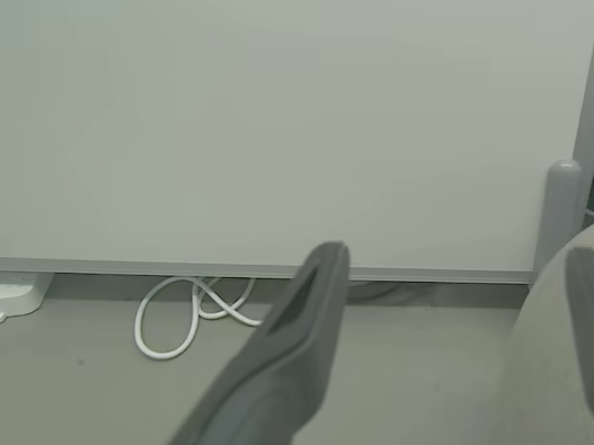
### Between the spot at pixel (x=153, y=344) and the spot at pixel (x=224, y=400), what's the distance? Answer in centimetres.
71.0 centimetres

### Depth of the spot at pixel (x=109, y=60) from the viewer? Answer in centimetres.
63.5 centimetres

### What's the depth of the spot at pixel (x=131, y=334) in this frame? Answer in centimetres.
77.8 centimetres

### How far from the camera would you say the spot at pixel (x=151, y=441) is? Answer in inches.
24.8 inches

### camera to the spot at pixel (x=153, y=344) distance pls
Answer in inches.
29.8 inches

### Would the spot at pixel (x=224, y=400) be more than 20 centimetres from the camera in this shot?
No

